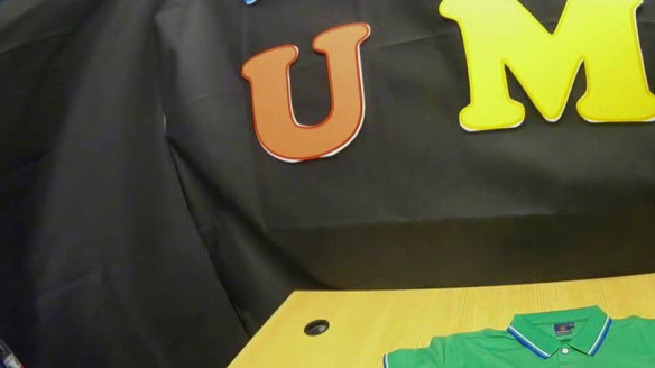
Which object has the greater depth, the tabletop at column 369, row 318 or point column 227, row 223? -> Point column 227, row 223 is the farther one.
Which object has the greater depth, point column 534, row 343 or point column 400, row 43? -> Point column 400, row 43 is the farther one.
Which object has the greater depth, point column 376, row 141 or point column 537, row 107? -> Point column 376, row 141 is the farther one.
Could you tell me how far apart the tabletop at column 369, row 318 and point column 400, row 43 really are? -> 579 millimeters
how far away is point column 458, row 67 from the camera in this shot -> 552 millimeters.
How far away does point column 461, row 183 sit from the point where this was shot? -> Roughly 584 millimeters.
